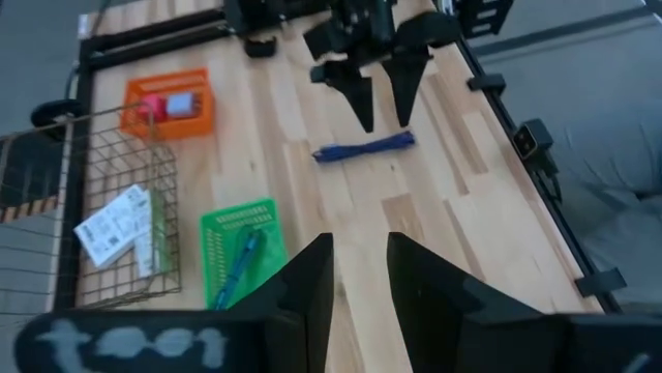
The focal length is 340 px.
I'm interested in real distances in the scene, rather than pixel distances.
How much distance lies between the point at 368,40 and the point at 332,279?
317mm

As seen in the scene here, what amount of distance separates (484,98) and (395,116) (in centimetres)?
16.0

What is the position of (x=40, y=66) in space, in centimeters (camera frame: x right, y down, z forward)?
(-167.7, -69.9, 190.0)

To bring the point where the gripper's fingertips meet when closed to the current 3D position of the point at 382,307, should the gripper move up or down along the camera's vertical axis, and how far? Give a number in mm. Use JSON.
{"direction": "down", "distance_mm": 144}

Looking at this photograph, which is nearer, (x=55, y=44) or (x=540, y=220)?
(x=540, y=220)

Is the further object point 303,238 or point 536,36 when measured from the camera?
point 536,36

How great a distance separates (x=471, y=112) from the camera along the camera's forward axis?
0.577 metres

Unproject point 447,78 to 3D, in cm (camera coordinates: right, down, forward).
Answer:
(20.9, -20.3, 61.2)

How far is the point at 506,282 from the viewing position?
0.461 metres

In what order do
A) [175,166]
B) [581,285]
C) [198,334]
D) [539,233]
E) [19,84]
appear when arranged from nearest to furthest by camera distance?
[198,334] → [581,285] → [539,233] → [175,166] → [19,84]

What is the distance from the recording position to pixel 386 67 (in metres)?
0.353

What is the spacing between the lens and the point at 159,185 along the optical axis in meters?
0.572

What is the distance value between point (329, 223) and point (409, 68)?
0.257m

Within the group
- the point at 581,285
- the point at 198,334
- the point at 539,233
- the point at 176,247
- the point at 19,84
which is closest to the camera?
the point at 198,334

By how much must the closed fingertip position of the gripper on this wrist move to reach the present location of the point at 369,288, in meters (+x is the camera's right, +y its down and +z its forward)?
(0.041, 0.122, 0.365)

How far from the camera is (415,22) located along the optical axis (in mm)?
314

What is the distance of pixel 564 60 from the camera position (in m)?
1.641

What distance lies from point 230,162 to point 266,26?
1.045ft

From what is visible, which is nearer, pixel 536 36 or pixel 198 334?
pixel 198 334

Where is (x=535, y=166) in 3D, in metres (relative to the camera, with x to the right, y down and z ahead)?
(0.311, -0.035, 0.513)

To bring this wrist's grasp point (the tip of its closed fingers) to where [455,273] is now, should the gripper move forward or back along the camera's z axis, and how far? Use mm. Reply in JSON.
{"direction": "back", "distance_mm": 34}

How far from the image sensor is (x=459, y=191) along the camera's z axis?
521mm

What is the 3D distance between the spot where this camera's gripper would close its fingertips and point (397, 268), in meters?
0.019

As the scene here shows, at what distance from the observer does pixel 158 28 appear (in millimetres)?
713

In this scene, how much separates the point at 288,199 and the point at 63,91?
1960 mm

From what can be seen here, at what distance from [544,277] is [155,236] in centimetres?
53.3

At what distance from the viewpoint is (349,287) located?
47.7 centimetres
